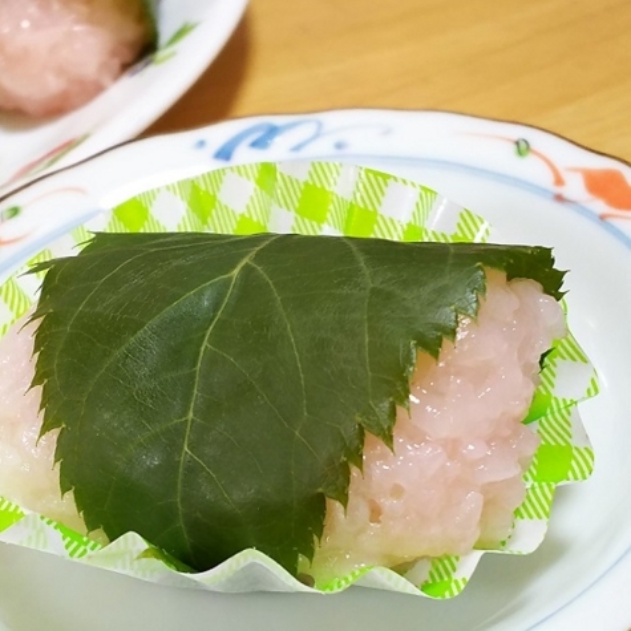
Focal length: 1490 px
Prompt: Could you work out the distance between the green leaf at <242, 376> and the wrapped rice cake at <270, 392>, in cm? Leave out the unit.
Response: 0.4

Prompt: Camera-to-green leaf at <242, 376> range, in cm? Leave out the unit.
Response: 18.0

